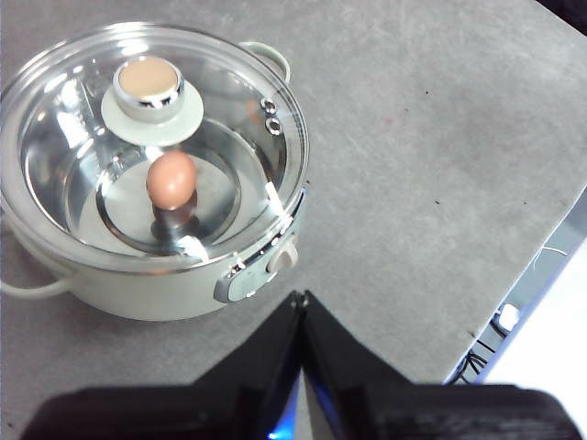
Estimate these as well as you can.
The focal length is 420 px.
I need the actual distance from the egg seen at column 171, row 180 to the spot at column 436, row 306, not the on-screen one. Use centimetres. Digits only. 30.4
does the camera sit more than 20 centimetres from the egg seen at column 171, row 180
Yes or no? yes
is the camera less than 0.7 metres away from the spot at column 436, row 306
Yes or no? yes
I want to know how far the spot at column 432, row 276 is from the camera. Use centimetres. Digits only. 47.0
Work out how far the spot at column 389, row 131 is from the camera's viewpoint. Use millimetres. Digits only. 557
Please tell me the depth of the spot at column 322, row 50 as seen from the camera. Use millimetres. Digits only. 605
